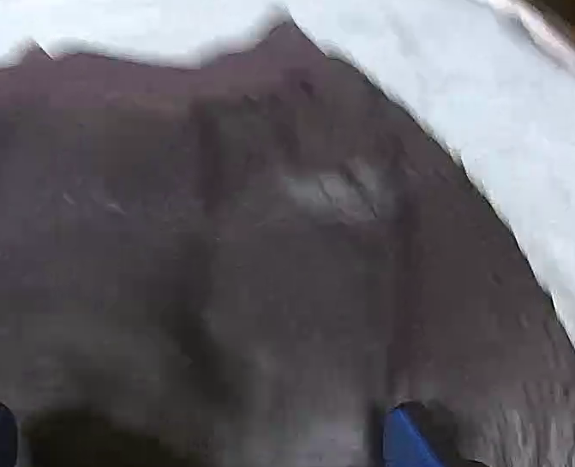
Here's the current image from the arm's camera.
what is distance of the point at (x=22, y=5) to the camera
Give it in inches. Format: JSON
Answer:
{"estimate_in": 19.9}
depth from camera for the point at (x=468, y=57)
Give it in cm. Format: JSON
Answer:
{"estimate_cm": 43.0}
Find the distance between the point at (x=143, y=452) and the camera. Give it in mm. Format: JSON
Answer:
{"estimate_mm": 123}
